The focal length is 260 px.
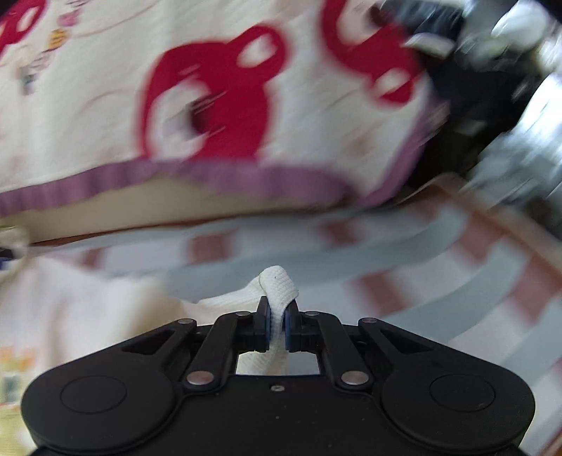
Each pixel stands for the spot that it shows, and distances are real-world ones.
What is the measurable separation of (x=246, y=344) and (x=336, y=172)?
29.3cm

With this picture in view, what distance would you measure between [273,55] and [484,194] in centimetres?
34.9

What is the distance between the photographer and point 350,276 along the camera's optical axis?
33.3cm

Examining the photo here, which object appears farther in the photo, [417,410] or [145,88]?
[145,88]

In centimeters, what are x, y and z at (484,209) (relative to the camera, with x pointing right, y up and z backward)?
(31.9, 5.4, -30.4)

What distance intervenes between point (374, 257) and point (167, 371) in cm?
35.1

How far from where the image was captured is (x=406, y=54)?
0.846ft

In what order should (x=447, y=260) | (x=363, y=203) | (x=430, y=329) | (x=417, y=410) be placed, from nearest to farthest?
(x=417, y=410) → (x=430, y=329) → (x=447, y=260) → (x=363, y=203)

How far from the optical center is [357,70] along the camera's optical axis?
0.281m

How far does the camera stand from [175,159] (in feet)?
1.057

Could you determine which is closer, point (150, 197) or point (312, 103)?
point (312, 103)

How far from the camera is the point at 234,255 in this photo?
35.3cm

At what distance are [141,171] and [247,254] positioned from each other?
0.200 meters

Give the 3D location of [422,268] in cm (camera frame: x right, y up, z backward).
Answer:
(22.1, -3.7, -34.9)

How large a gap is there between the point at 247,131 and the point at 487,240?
38.0 centimetres

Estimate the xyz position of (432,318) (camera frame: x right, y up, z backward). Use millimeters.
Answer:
(196, -93, -275)

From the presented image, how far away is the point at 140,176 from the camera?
1.126 ft

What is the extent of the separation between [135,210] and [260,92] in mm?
268

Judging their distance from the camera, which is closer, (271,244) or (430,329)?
(430,329)

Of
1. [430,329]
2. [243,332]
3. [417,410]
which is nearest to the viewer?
[417,410]

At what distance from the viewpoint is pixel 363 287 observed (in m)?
0.319

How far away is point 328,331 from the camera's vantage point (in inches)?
3.30

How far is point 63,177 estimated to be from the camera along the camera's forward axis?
0.296m
